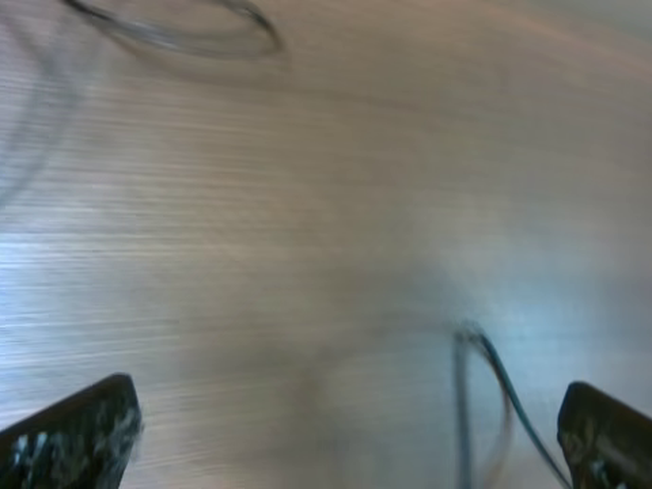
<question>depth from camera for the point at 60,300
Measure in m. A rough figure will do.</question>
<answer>0.20 m</answer>
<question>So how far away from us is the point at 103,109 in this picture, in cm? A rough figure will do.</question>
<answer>21 cm</answer>
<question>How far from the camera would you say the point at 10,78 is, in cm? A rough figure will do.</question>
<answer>20 cm</answer>
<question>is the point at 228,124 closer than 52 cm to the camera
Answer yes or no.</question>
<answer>yes</answer>
